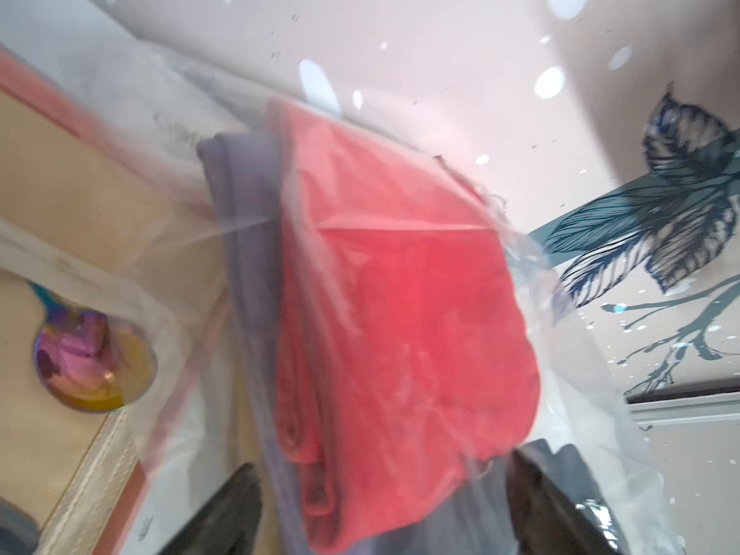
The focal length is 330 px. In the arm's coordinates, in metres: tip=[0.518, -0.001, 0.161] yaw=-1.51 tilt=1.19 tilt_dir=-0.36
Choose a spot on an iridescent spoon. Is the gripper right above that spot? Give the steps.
Iridescent spoon: pixel (89, 366)
Going straight down, the gripper lands at: (200, 486)
Error right in the picture ≈ -0.067 m
Error up in the picture ≈ 0.043 m
Picture right, in the arm's axes = (cos(yaw), sin(yaw)) = (cos(-1.51), sin(-1.51)) = (0.061, -0.998)
Picture up, in the arm's axes = (-sin(yaw), cos(yaw)) = (0.998, 0.061)
Move = error right * picture right + error up * picture up = -0.067 * (0.061, -0.998) + 0.043 * (0.998, 0.061) = (0.039, 0.069) m
New position = tip + move = (0.518, -0.001) + (0.039, 0.069) = (0.557, 0.068) m
Length of the move = sqrt(0.039^2 + 0.069^2) = 0.079 m
Lined up (within 0.02 m)? 0.079 >= 0.02, so no
